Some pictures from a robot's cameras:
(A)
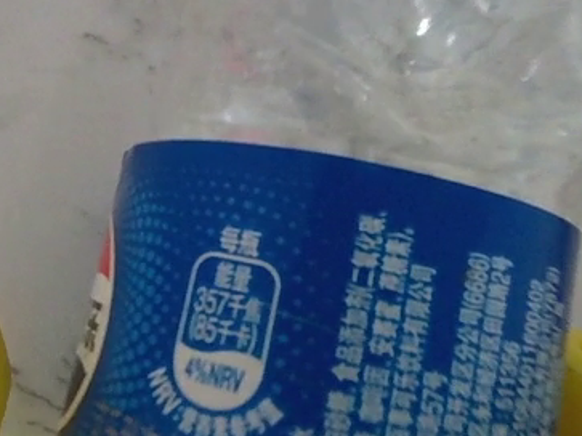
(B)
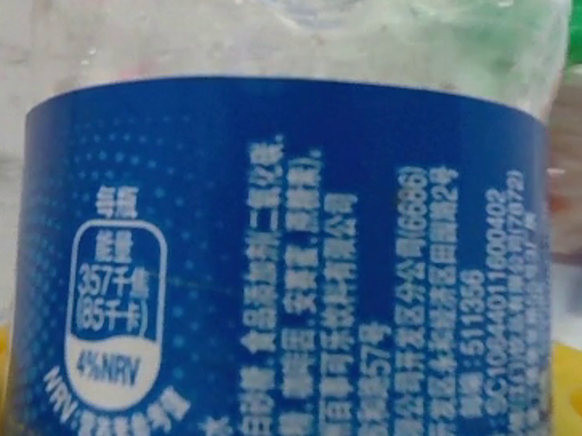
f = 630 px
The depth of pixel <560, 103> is 21 centimetres.
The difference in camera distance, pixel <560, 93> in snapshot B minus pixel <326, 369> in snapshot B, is 15 centimetres.
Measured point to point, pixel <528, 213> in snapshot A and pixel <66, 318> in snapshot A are 7 centimetres apart.
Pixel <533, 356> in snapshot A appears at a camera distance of 7 centimetres.
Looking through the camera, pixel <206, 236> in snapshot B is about 5 centimetres away.
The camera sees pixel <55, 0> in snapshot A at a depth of 10 centimetres.
